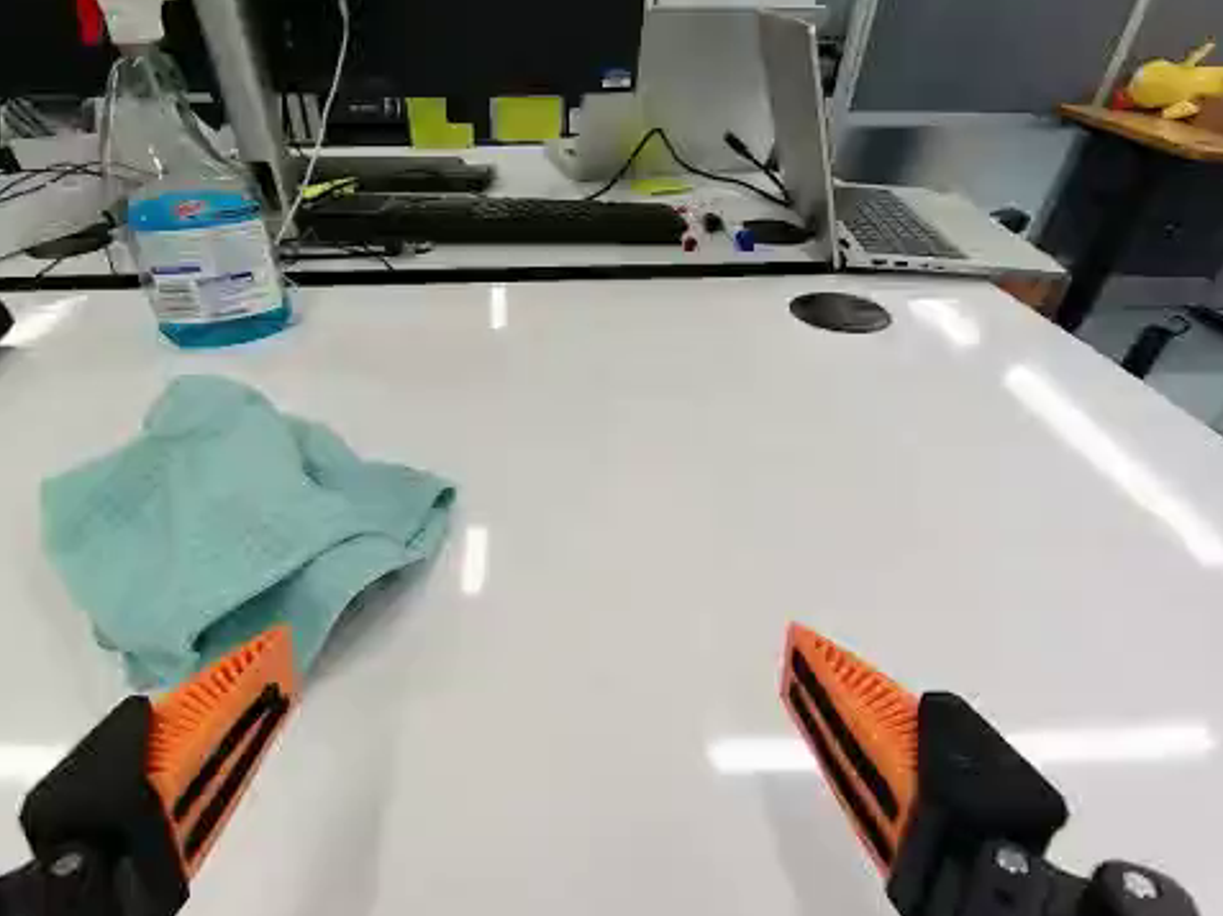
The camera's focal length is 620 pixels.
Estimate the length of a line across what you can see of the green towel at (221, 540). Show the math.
Actual span ≈ 15.8 cm
Edges: (98, 636), (343, 445)
Span in the image = sqrt((343 - 98)^2 + (636 - 445)^2) = 311 px
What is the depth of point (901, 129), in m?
1.825
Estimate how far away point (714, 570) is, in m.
0.325
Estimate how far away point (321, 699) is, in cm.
26.2
